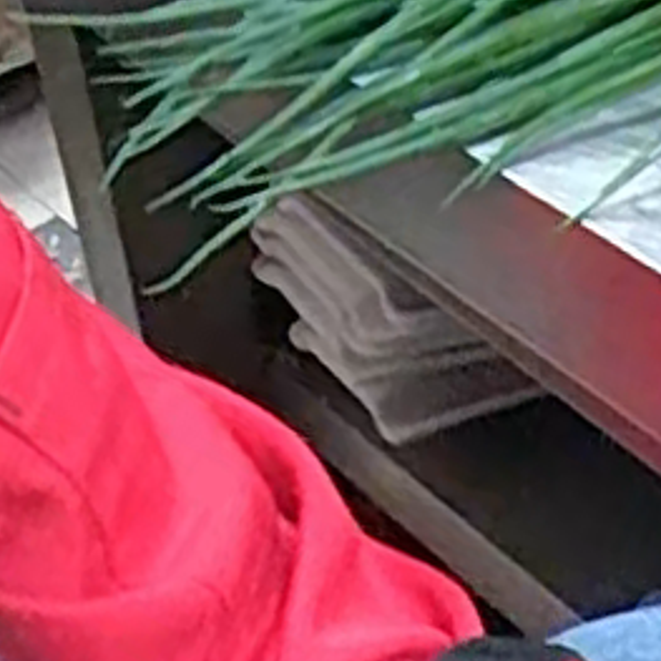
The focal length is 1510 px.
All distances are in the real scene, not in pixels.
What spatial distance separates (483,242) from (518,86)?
0.146ft

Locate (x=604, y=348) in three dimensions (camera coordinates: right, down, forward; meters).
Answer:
(0.070, 0.005, 0.383)

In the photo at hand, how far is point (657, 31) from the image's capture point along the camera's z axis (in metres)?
0.41

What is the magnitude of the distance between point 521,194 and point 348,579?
105 millimetres

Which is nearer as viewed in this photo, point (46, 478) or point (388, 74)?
point (46, 478)

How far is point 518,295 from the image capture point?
40.1 centimetres

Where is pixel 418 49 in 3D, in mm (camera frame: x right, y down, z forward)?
(25, -81, 428)

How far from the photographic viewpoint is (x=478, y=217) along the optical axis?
1.308ft

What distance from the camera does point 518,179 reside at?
0.39 m

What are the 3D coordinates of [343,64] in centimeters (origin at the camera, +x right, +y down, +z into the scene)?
(0.3, -7.5, 42.6)

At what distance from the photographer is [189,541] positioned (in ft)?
1.08

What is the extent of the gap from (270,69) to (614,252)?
12.3cm

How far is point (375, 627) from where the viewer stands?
0.36m

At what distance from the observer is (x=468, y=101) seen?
40.5 cm

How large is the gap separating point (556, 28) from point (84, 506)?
202 mm

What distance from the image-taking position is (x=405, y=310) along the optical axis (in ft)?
1.94

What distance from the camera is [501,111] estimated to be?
0.40 metres

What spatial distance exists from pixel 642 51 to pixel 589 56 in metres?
0.01

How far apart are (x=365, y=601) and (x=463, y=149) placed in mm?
119

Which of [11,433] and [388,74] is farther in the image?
[388,74]
